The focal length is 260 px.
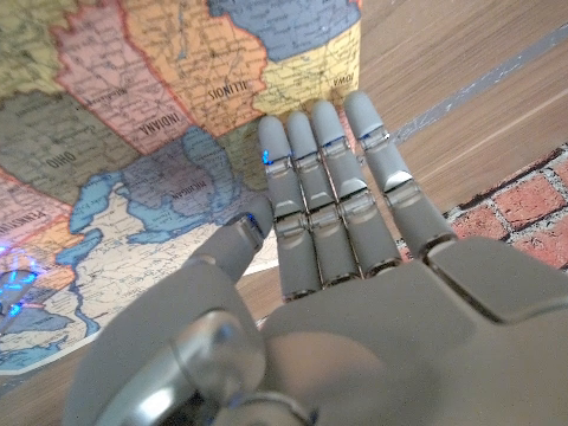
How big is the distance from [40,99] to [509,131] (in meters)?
0.39

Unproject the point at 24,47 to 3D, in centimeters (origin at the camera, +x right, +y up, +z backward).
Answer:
(-8.6, 5.0, -9.7)

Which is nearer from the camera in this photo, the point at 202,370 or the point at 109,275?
the point at 202,370

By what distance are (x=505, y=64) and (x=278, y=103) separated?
0.19 meters

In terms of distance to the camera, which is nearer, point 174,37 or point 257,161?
point 174,37

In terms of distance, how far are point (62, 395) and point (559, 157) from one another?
81.9cm

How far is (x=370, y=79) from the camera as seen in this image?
6.28 inches

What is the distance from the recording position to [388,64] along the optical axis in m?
0.15

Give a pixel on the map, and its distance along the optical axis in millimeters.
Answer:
(73, 141), 125 millimeters

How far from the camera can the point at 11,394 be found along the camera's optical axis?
32.3 cm

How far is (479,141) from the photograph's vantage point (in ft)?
0.90

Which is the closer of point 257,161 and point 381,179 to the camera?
point 381,179

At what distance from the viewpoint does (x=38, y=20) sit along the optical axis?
0.302ft

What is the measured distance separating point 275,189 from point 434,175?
0.836 feet

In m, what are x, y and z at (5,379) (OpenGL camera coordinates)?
(-0.279, -0.155, -0.287)

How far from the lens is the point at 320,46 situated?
0.403 feet

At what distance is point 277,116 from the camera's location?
0.464 feet

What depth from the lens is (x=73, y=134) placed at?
0.12 m
